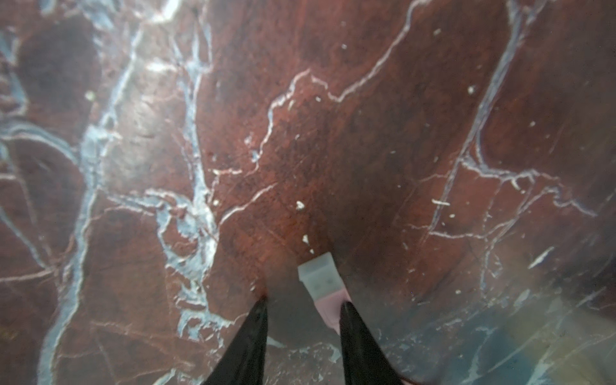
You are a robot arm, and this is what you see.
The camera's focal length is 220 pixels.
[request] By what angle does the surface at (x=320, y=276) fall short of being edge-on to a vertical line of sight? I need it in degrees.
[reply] 85 deg
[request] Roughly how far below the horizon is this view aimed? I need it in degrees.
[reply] 64 deg
